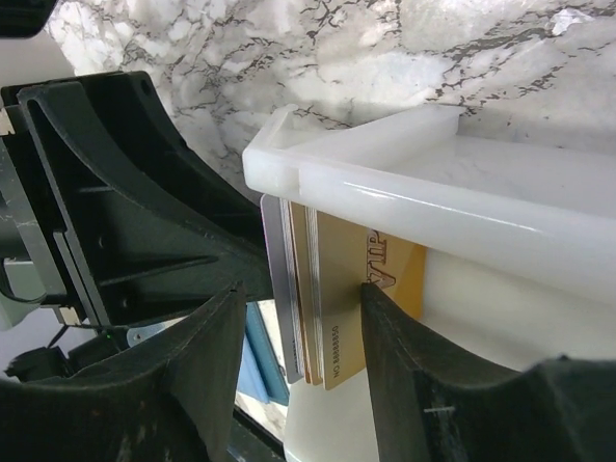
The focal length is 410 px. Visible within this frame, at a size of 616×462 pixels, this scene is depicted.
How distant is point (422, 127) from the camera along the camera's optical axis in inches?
4.93

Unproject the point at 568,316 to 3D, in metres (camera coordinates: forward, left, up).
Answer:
(0.137, -0.090, -0.030)

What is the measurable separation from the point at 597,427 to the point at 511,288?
0.431 feet

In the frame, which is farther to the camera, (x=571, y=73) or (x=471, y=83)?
(x=471, y=83)

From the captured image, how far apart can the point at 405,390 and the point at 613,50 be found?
0.104 meters

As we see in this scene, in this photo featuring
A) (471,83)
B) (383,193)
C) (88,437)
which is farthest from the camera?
(471,83)

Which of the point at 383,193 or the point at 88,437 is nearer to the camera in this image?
the point at 88,437

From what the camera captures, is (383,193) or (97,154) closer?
(383,193)

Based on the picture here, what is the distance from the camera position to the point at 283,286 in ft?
0.460

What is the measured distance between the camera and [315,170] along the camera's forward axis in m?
0.096

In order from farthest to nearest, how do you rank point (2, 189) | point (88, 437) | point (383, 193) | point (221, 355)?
point (2, 189)
point (221, 355)
point (383, 193)
point (88, 437)

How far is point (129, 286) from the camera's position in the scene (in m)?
0.181

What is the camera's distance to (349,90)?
16.6cm

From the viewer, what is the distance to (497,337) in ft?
0.527

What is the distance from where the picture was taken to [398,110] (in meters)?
0.154

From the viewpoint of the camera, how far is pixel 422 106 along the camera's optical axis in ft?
0.476

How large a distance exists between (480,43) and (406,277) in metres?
0.088

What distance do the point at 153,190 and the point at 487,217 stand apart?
13.3 cm

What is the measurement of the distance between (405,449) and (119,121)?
0.614 feet

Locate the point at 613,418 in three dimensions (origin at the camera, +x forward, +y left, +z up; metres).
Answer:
(0.029, -0.023, -0.014)

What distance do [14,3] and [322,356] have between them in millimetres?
174

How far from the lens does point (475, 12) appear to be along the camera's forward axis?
124 mm

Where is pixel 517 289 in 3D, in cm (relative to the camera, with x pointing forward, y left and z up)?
(14.7, -7.7, -2.1)
